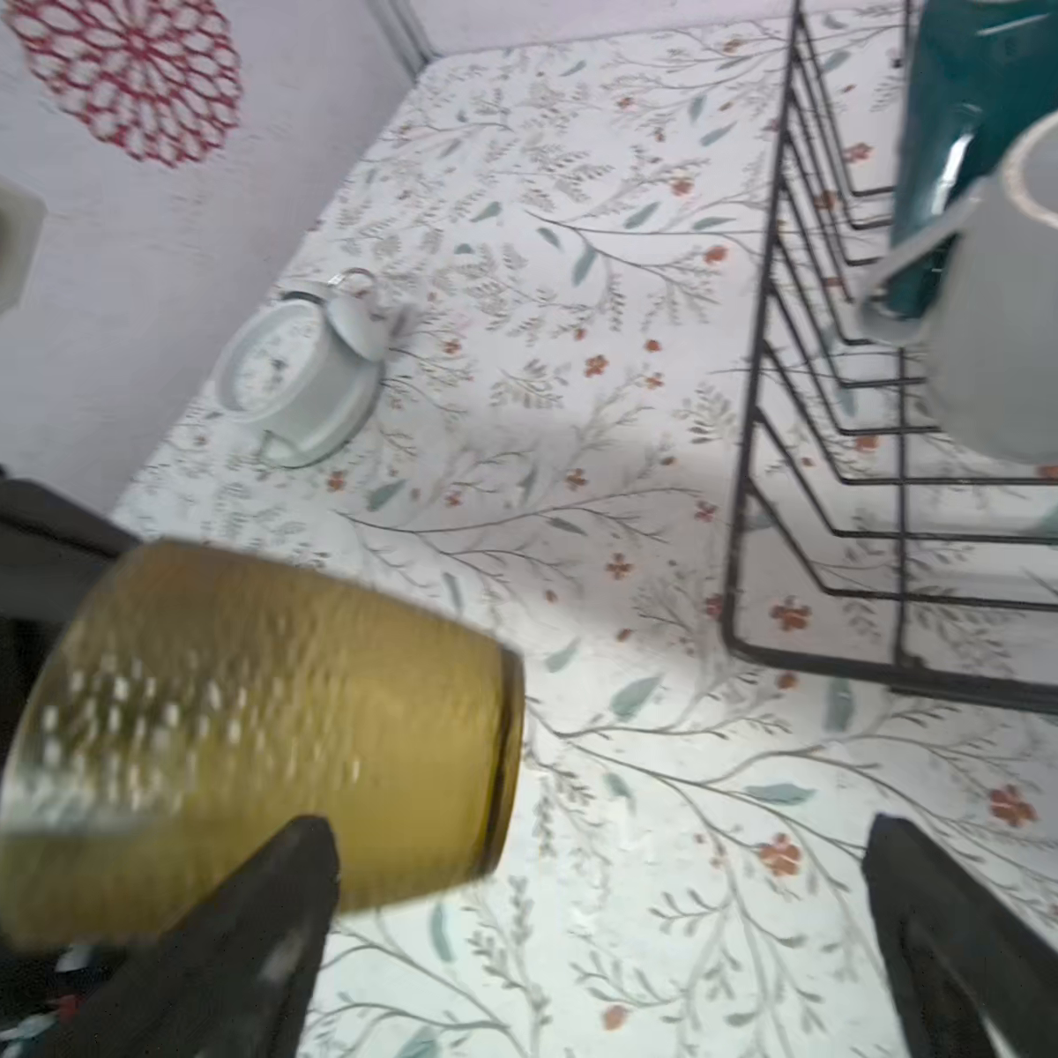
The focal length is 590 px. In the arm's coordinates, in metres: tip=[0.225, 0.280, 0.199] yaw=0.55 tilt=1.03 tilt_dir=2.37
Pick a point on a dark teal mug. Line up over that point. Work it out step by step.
Dark teal mug: pixel (1006, 60)
Where the gripper would land: (769, 860)
Error right in the image ≈ 0.134 m
Error up in the image ≈ 0.229 m
Image right, in the arm's axes = (cos(yaw), sin(yaw)) = (cos(0.55), sin(0.55)) = (0.853, 0.523)
Image up, in the arm's axes = (-sin(yaw), cos(yaw)) = (-0.523, 0.853)
Move = error right × image right + error up × image up = 0.134 × (0.853, 0.523) + 0.229 × (-0.523, 0.853) = (-0.005, 0.265) m
Goal = tip + move = (0.225, 0.280) + (-0.005, 0.265) = (0.220, 0.545) m
Length of the move = √((-0.005)² + 0.265²) = 0.265 m
Lined up to begin with (within 0.02 m)? 0.265 ≥ 0.02, so no
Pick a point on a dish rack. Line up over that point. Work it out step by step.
Dish rack: pixel (923, 575)
Where the gripper would land: (769, 860)
Error right in the image ≈ 0.085 m
Error up in the image ≈ 0.105 m
Image right, in the arm's axes = (cos(yaw), sin(yaw)) = (cos(0.55), sin(0.55)) = (0.853, 0.523)
Image up, in the arm's axes = (-sin(yaw), cos(yaw)) = (-0.523, 0.853)
Move = error right × image right + error up × image up = 0.085 × (0.853, 0.523) + 0.105 × (-0.523, 0.853) = (0.018, 0.134) m
Goal = tip + move = (0.225, 0.280) + (0.018, 0.134) = (0.243, 0.414) m
Length of the move = √(0.018² + 0.134²) = 0.135 m
Lined up to begin with (within 0.02 m)? 0.135 ≥ 0.02, so no
